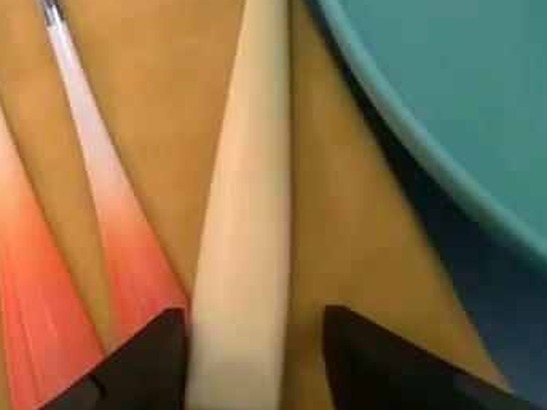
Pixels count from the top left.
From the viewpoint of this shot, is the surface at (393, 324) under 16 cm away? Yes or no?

yes

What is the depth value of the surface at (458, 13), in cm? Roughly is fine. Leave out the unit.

14

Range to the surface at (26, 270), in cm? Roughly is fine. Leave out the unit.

11

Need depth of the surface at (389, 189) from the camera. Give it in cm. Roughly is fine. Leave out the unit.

12

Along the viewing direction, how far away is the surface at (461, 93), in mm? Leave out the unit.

127

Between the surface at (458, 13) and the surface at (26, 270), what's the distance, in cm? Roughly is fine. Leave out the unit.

12

